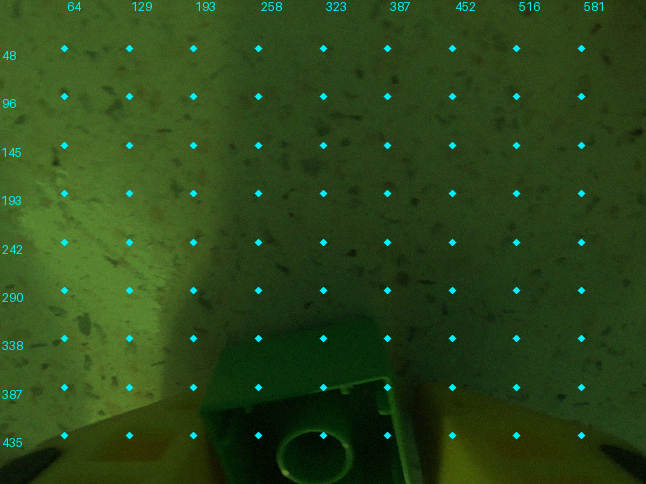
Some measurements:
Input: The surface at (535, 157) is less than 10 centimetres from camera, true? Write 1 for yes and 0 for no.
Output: 1
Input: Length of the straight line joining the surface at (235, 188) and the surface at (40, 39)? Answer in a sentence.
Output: The surface at (235, 188) and the surface at (40, 39) are 4.1 centimetres apart.
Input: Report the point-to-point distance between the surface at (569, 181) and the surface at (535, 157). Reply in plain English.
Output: Straight-line distance, the surface at (569, 181) to the surface at (535, 157): 0.9 centimetres.
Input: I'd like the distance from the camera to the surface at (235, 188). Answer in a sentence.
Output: Along the camera's viewing axis, the surface at (235, 188) is 7.9 centimetres out.
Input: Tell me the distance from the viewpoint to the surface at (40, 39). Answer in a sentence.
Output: The z-distance from the camera to the surface at (40, 39) is 7.1 centimetres.
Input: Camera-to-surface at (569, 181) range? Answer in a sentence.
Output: The range from the camera to the surface at (569, 181) is 8.0 centimetres.
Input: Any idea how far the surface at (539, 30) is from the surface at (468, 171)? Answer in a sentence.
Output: The distance from the surface at (539, 30) to the surface at (468, 171) is 2.6 centimetres.
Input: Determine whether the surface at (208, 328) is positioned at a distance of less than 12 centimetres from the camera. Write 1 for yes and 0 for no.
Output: 1
